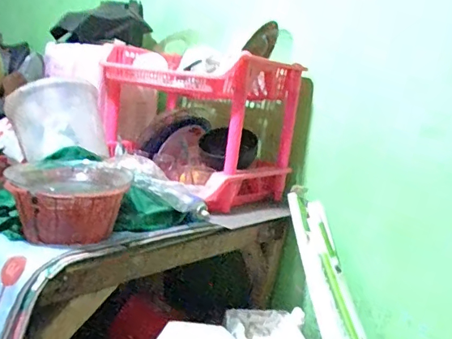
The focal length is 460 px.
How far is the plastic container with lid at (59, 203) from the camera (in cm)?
80.2
